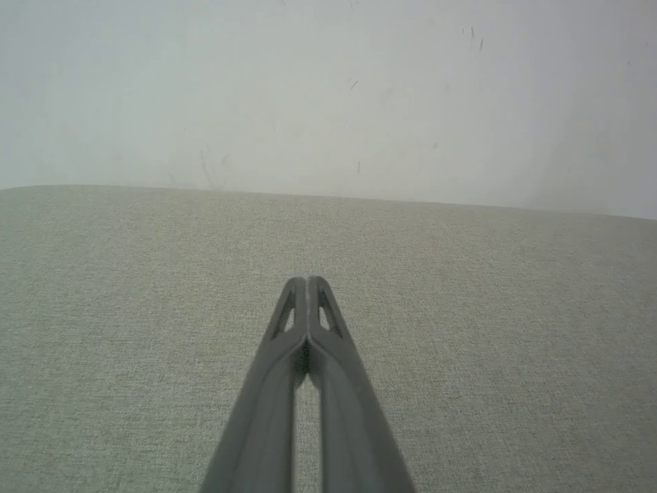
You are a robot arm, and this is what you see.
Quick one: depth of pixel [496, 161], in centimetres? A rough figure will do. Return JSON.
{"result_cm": 61}
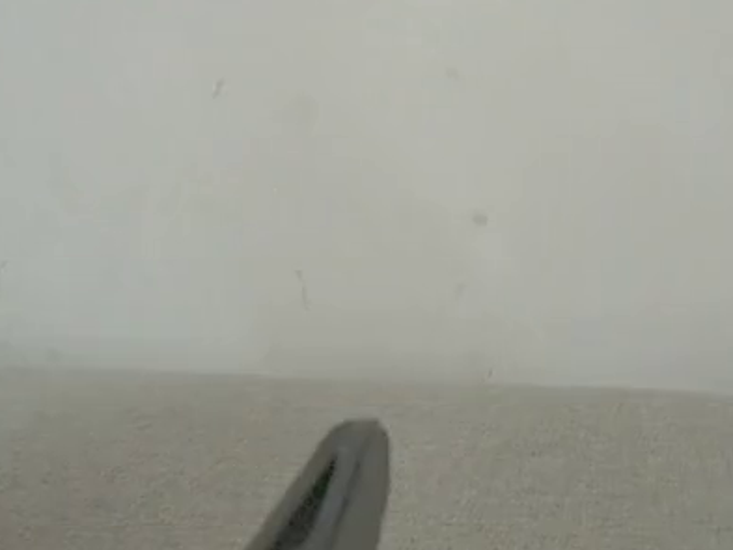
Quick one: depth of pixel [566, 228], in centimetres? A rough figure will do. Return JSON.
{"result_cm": 55}
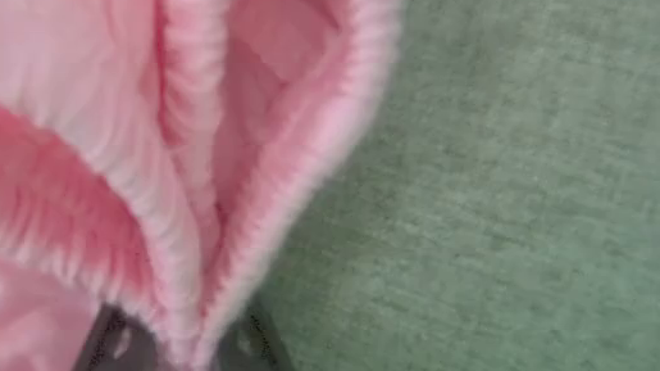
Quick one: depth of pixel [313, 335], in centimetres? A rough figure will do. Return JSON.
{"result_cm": 10}
